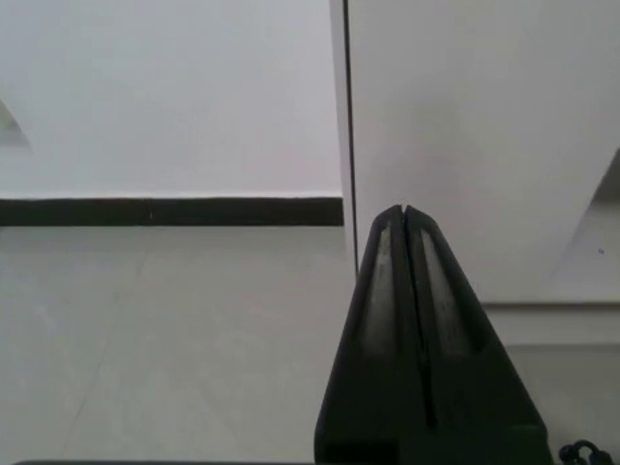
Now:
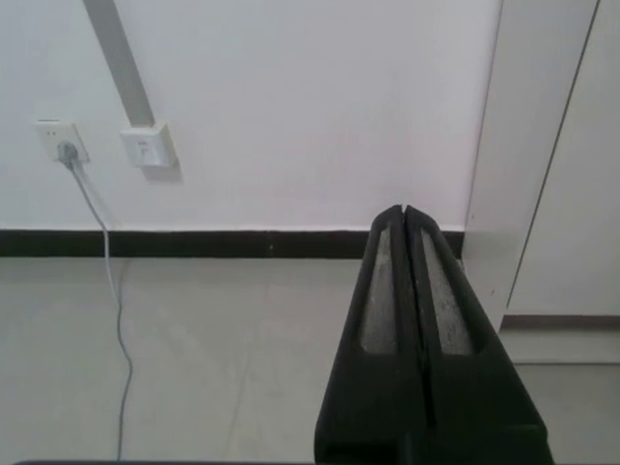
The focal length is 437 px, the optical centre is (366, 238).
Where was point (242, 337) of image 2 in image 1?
[103, 316]
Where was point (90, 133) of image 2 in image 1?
out of view
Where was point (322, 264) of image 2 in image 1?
[202, 234]
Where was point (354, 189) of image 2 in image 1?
[221, 154]
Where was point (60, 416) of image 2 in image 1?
out of view
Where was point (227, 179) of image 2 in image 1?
[77, 143]
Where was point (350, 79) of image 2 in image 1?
[182, 26]
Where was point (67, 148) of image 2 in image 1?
out of view
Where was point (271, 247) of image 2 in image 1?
[145, 216]
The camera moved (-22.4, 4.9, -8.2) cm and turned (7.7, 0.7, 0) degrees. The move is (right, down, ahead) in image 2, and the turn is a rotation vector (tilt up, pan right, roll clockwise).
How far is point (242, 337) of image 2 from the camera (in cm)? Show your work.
Match in image 1: (103, 316)
Lens distortion: small
Without the rotation = (103, 316) rotated by (-7.7, -0.7, 0) degrees = (86, 379)
Disparity in x = 86 - 242 = -156 px
Pixels from centre = 86 - 366 = -280 px
Depth = (focal length * move right - pixels from centre * move ahead) / disparity = (437 * (-22.4) - (-280) * (-8.2)) / (-156) = (-9788.8 - 2296) / (-156) = -12084.8 / (-156) = 77.5 cm
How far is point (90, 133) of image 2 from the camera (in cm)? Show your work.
Match in image 1: out of view, so can't triangulate
Estimated depth: about 73.8 cm
